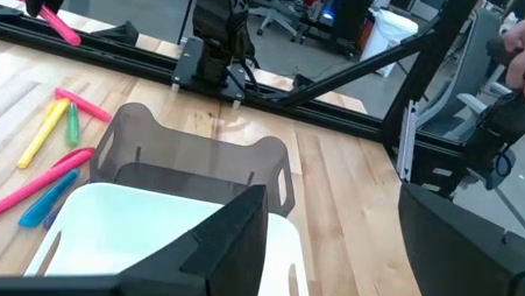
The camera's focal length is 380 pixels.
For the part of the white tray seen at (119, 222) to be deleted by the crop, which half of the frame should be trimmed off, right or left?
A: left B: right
A

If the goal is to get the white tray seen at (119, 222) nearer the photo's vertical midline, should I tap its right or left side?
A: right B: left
B

